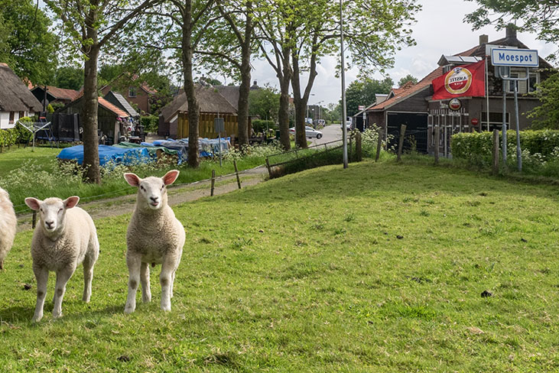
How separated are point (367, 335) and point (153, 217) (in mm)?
2546

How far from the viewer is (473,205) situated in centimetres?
1414

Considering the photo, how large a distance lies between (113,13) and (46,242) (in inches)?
522

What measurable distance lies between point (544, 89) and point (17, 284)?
1986 centimetres

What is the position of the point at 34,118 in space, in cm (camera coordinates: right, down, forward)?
(-2385, -664, 5445)

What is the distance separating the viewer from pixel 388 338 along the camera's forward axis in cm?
569

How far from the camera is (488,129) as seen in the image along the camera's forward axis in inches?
805

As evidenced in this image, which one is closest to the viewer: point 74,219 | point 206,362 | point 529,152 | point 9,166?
point 206,362

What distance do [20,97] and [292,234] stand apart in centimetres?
4780

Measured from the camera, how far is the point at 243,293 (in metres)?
7.25

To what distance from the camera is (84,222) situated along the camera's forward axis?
6.57 meters

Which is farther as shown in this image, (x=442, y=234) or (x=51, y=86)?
(x=51, y=86)

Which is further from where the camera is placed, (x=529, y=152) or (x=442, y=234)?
(x=529, y=152)

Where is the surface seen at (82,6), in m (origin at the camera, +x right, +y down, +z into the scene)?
(-4.00, -3.65, 11.28)

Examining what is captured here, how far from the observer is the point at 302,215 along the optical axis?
45.0 ft

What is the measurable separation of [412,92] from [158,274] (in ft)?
61.0

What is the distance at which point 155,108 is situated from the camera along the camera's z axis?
67696 mm

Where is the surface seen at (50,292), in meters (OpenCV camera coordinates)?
(-2.85, 1.32, 7.11)

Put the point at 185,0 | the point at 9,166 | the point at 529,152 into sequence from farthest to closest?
1. the point at 9,166
2. the point at 185,0
3. the point at 529,152

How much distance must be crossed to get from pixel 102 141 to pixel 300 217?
3894cm

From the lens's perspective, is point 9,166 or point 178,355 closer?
point 178,355

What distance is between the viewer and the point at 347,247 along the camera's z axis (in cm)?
1014

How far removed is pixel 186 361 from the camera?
4875mm
